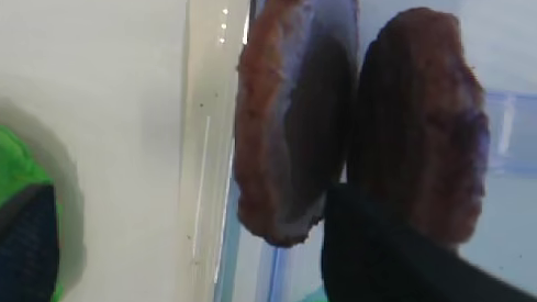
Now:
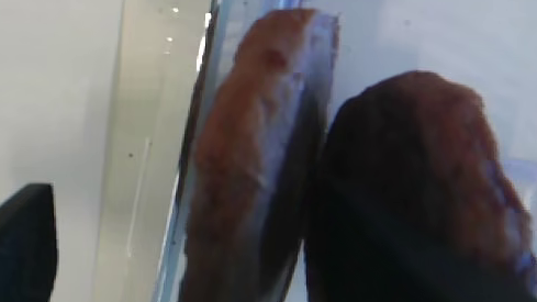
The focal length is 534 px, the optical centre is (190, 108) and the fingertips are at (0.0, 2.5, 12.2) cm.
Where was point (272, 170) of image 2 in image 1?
[290, 70]
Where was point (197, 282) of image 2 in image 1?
[243, 151]
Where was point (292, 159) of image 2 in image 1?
[313, 73]
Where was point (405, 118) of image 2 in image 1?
[399, 39]
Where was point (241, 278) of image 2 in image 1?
[273, 144]
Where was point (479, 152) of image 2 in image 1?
[446, 50]
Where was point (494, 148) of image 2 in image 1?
[460, 48]
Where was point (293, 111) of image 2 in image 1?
[306, 32]
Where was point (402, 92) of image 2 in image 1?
[399, 23]
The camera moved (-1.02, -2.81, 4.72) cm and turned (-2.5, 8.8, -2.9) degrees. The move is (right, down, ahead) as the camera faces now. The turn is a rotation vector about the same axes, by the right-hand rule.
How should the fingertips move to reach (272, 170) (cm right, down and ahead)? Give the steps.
Match in image 1: (290, 70)
Lens distortion: small
Corrected for the turn = (290, 70) rotated by (2.5, -8.8, 2.9) degrees = (209, 50)
Shift in y = 50 - 170 = -120 px
Pixels from centre = 50 - 108 = -58 px
Depth = (focal length * move down - pixels from centre * move ahead) / shift = (534 * (-2.81) - (-58) * 4.72) / (-120) = (-1500.54 - (-273.76)) / (-120) = -1226.78 / (-120) = 10.2 cm
Right of the camera = (x - centre x) * depth / focal length = (272 - 190) * 10.2 / 534 = 1.6 cm
Down from the camera = (y - centre y) * depth / focal length = (170 - 108) * 10.2 / 534 = 1.2 cm
Offset = (right, down, depth) - fingertips = (1.6, 1.2, 10.2) - (0.0, 2.5, 12.2) = (1.6, -1.3, -2.0) cm
Between the fingers? no
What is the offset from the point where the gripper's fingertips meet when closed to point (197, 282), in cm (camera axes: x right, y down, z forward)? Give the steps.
Match in image 1: (243, 151)
Lens distortion: small
Corrected for the turn = (243, 151) rotated by (2.5, -8.8, 2.9) degrees = (159, 128)
Shift in y = 128 - 282 = -154 px
Pixels from centre = 128 - 108 = 20 px
Depth = (focal length * move down - pixels from centre * move ahead) / shift = (534 * (-2.81) - 20 * 4.72) / (-154) = (-1500.54 - 94.4) / (-154) = -1594.94 / (-154) = 10.4 cm
Right of the camera = (x - centre x) * depth / focal length = (197 - 190) * 10.4 / 534 = 0.1 cm
Down from the camera = (y - centre y) * depth / focal length = (282 - 108) * 10.4 / 534 = 3.4 cm
Offset = (right, down, depth) - fingertips = (0.1, 3.4, 10.4) - (0.0, 2.5, 12.2) = (0.1, 0.9, -1.8) cm
Between the fingers? yes
